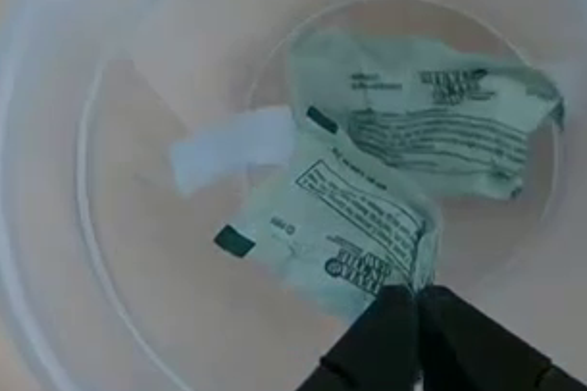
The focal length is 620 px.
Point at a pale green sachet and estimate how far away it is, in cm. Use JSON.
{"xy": [439, 106], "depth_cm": 11.4}
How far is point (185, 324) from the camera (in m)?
0.15
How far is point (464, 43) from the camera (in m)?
0.12
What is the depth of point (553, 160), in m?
0.12
